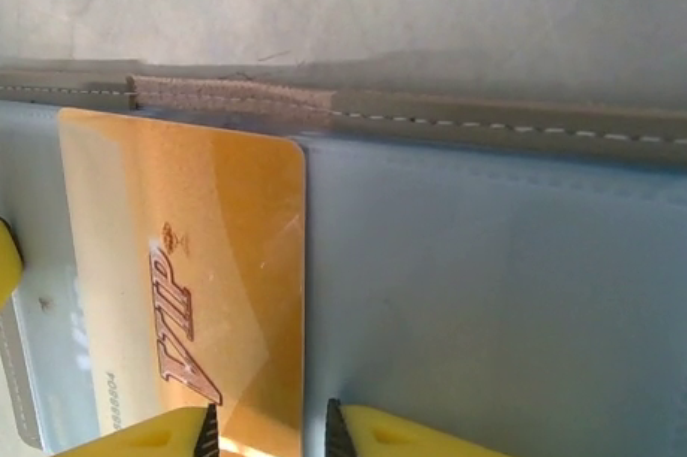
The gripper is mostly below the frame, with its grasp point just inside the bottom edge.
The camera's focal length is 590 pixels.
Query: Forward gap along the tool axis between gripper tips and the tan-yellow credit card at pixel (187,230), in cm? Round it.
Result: 2 cm.
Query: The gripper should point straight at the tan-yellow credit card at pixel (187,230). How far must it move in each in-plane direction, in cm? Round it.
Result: Translate 1 cm left and 3 cm up.
